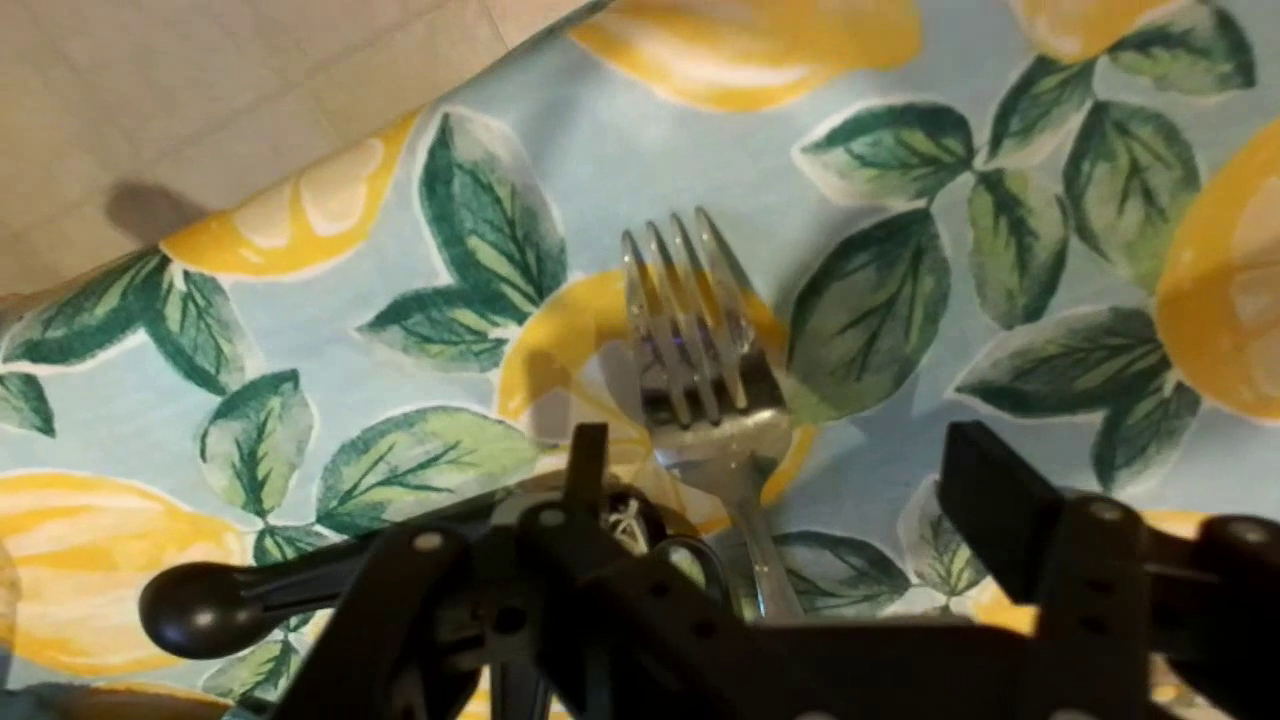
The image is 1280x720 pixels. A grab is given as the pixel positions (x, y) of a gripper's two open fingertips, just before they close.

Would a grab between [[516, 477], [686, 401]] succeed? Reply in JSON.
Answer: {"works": false, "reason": "finger_hits_object"}

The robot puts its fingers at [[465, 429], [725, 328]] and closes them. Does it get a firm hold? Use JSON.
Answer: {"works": false, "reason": "finger_hits_object"}

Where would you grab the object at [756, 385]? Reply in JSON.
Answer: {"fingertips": [[602, 448], [832, 348]]}

